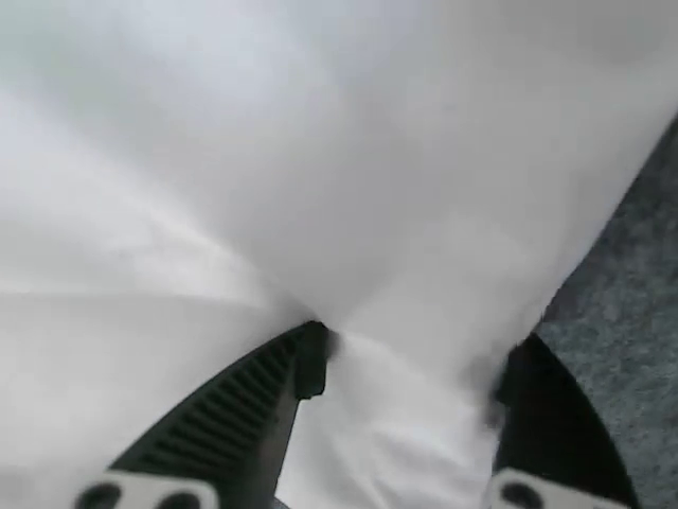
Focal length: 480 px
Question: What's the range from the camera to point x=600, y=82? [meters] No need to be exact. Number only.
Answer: 0.12

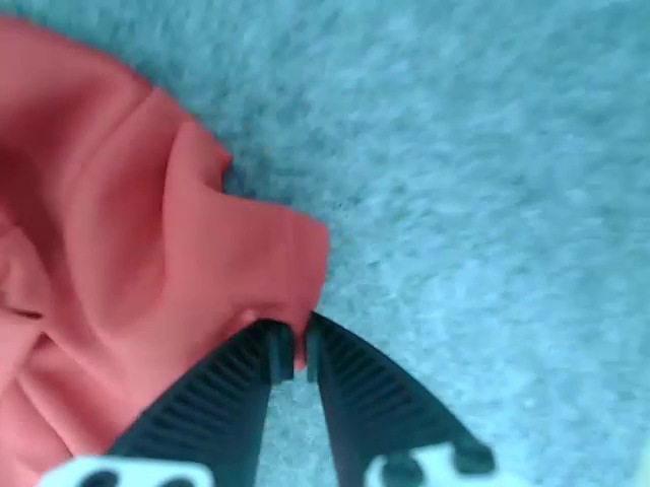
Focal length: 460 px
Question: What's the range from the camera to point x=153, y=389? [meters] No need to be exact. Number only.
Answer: 0.14

